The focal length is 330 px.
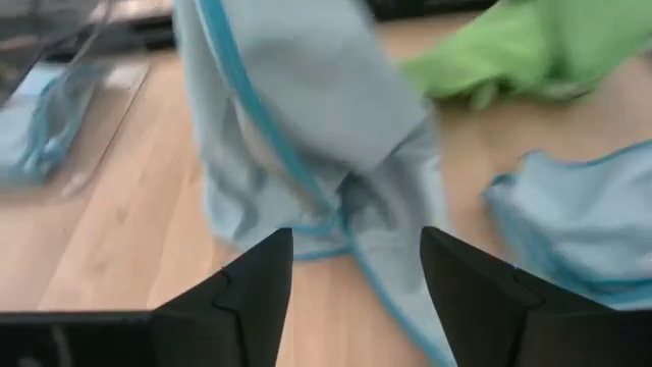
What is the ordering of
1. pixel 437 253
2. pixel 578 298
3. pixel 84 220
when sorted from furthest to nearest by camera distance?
pixel 84 220 > pixel 437 253 > pixel 578 298

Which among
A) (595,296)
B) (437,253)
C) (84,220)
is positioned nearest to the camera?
(437,253)

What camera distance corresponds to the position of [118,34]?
1.484ft

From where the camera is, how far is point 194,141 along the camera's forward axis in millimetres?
347

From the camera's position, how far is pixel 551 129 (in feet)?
0.972

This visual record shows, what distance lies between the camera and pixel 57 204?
0.320 metres

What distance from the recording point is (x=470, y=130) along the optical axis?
308 mm

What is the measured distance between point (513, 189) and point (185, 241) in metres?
0.261

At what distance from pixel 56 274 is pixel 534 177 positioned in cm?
39.0

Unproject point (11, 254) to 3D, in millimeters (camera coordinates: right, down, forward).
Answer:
(-285, 61, 294)

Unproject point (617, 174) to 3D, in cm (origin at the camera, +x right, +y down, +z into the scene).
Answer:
(18.7, -0.7, 21.1)

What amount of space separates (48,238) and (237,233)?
186 mm

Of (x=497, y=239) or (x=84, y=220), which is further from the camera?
(x=84, y=220)

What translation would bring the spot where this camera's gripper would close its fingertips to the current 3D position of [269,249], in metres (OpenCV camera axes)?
(-0.025, -0.003, -0.024)

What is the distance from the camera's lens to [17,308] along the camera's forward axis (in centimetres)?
26.3

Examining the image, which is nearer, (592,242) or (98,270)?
(592,242)

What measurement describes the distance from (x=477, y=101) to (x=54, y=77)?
459 millimetres

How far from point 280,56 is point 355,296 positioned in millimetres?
166

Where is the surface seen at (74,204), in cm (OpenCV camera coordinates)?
(-24.7, 1.8, 31.8)

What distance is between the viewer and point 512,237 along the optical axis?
0.230 m

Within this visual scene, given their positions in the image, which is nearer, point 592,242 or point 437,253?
point 437,253

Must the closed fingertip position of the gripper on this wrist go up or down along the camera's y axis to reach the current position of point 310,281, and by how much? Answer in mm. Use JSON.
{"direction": "down", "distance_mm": 52}

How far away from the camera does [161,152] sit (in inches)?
13.52

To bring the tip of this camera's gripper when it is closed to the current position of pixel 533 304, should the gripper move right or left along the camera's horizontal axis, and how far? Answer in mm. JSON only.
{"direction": "right", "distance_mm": 27}

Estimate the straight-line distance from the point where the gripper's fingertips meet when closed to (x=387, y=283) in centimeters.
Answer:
13.6

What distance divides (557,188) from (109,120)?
450 mm

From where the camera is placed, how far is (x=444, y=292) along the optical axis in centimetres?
8.9
